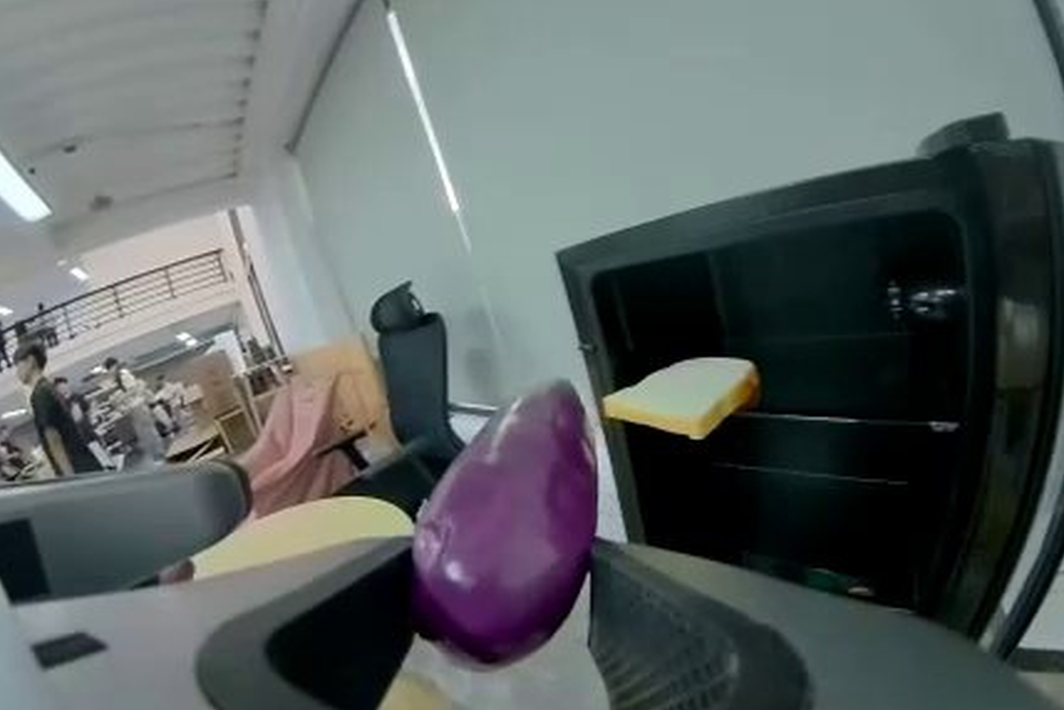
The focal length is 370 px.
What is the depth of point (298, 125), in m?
2.241
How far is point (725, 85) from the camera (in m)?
0.626
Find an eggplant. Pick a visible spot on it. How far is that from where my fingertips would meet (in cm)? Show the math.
Where the fingertips would meet: at (484, 539), depth ≈ 10.7 cm
Eggplant: at (512, 525), depth ≈ 9.3 cm
Ahead = object depth - fingertip depth = 9.3 - 10.7 = -1.4 cm
Right of the fingertips ≈ 0.8 cm
Down from the fingertips ≈ -1.1 cm
Total distance = sqrt(ahead^2 + right^2 + down^2) = sqrt((-1.4)^2 + 0.8^2 + (-1.1)^2) = 2.0 cm
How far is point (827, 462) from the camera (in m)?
0.427
